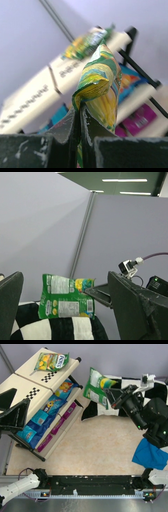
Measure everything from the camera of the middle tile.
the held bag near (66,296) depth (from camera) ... 43.3 centimetres.
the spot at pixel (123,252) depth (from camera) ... 98.2 centimetres.
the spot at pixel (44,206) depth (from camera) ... 85.3 centimetres.
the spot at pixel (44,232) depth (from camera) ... 90.9 centimetres.
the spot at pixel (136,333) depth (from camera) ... 9.5 centimetres.
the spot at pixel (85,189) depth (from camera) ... 105.8 centimetres.
